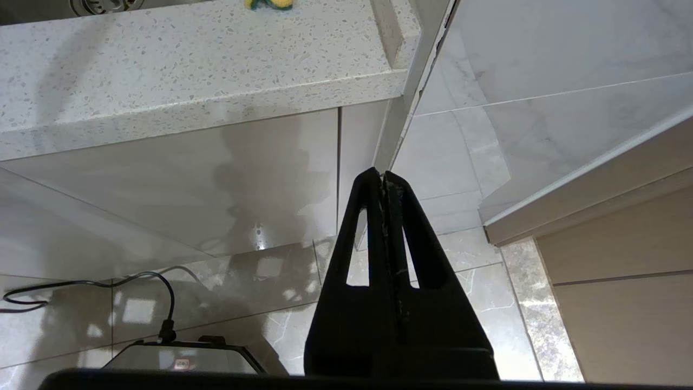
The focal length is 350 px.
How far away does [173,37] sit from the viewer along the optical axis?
282mm

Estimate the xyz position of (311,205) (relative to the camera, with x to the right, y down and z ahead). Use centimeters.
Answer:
(-8.0, 2.0, 68.0)

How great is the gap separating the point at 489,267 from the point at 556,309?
0.225m

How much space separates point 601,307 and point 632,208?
0.968 feet

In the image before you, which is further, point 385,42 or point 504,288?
point 504,288

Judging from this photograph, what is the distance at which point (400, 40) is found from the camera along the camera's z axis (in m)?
0.260

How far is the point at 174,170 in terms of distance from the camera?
0.430 metres

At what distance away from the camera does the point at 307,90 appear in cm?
28.1

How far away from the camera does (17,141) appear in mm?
265

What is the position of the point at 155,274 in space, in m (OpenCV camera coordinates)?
(-0.572, 0.231, 0.997)

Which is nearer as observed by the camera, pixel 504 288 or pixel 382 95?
pixel 382 95

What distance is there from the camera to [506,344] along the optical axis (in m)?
1.023

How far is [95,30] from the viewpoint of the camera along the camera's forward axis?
0.920 ft

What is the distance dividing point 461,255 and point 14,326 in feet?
4.293

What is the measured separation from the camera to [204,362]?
749 millimetres

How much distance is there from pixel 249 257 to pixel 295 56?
32.50 inches

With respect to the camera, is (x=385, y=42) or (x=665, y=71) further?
(x=665, y=71)
